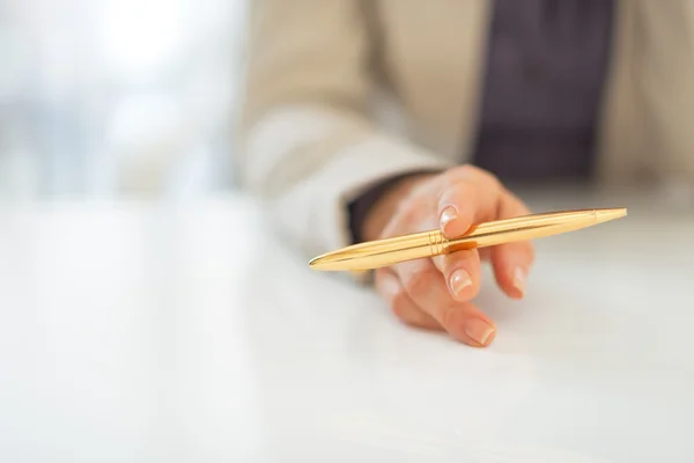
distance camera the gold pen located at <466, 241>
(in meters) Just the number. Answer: 0.478
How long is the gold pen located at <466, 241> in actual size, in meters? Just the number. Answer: 0.134
